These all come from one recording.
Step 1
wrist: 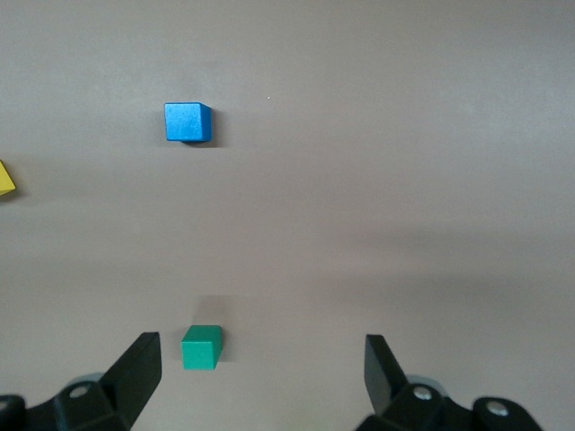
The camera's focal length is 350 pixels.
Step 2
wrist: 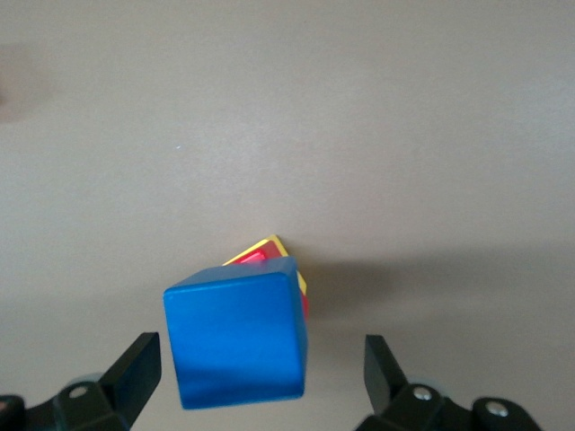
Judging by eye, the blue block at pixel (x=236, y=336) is 13.8cm from the camera.
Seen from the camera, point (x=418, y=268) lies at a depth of 27.0cm.
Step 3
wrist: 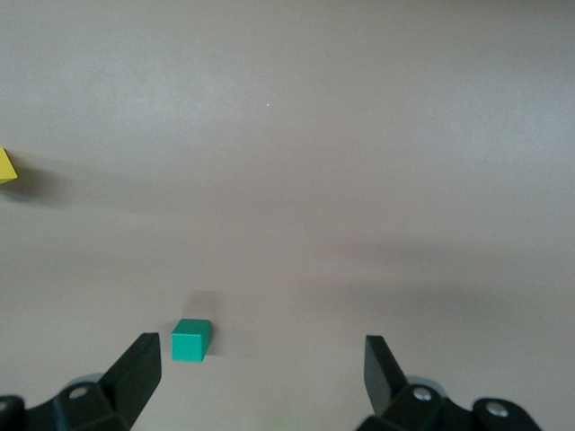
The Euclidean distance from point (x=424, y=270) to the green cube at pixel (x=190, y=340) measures 39.5cm.
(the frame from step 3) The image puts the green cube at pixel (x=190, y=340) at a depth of 54.7cm.
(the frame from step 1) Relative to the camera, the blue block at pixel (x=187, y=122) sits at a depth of 45.6cm.
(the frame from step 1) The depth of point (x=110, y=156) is 52.0cm.
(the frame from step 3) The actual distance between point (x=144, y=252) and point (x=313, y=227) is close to 28.1cm.
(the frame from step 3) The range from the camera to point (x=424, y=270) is 57.1cm.
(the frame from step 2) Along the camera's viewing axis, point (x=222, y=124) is 27.9cm out.
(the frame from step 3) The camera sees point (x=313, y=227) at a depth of 56.0cm.
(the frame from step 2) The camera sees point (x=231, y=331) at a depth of 13.8cm.
